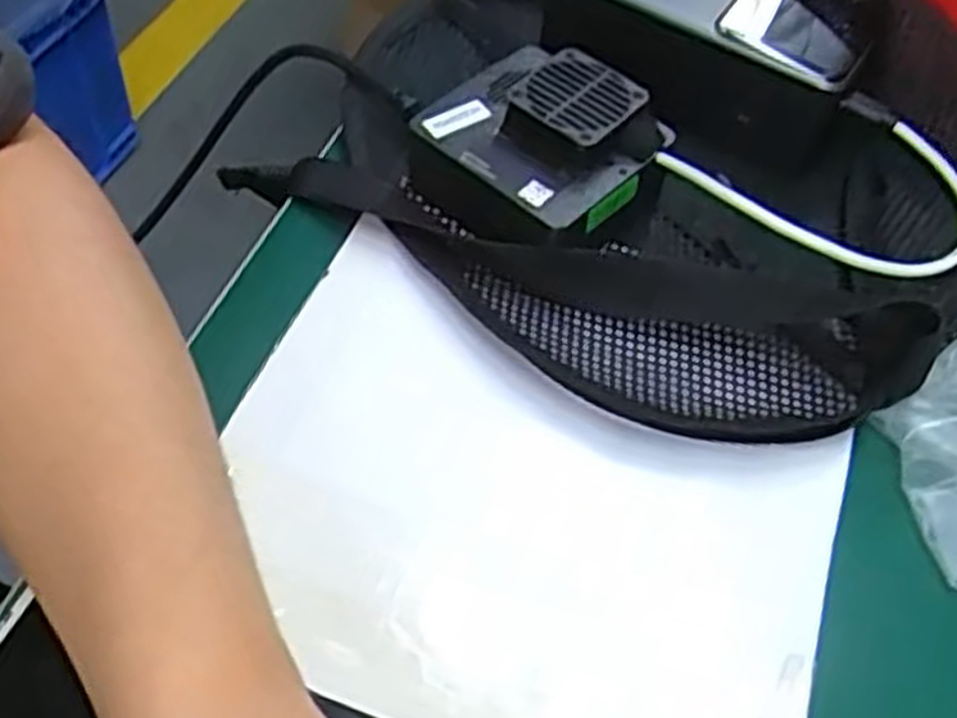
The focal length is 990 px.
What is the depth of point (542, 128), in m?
0.350
